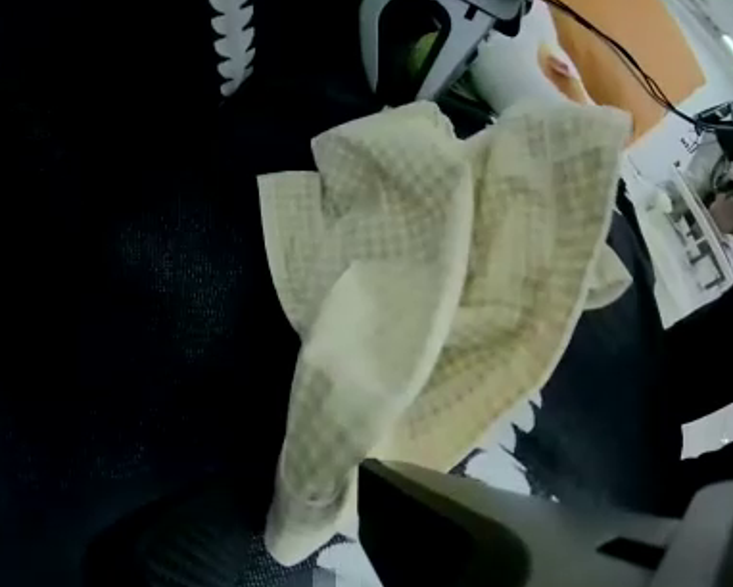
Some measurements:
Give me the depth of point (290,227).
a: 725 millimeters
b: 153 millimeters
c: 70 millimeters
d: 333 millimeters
b
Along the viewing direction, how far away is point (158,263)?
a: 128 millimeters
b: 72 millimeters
a
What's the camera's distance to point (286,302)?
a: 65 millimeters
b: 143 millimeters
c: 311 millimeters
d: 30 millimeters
b
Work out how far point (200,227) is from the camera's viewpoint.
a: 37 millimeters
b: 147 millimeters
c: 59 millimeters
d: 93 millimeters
b
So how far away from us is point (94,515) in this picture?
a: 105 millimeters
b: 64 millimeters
b
